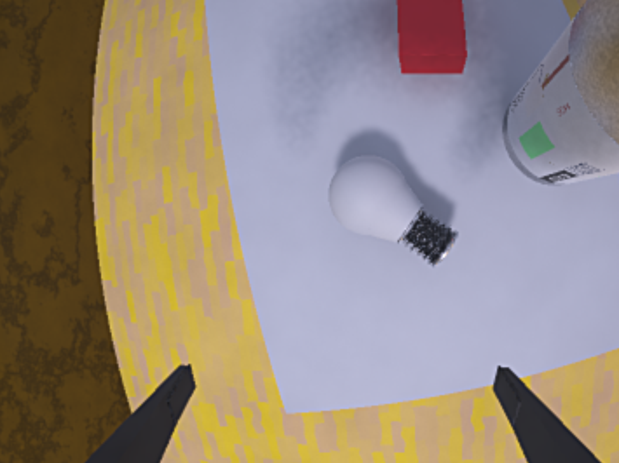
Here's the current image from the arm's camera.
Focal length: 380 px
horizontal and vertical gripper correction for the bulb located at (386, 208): right: 2.2 centimetres, then up: 3.3 centimetres
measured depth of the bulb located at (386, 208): 19.6 centimetres
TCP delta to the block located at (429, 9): right: 5.1 centimetres, then up: 14.9 centimetres, then forward: 13.3 centimetres
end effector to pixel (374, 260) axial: 13.6 centimetres
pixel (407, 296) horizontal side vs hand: right
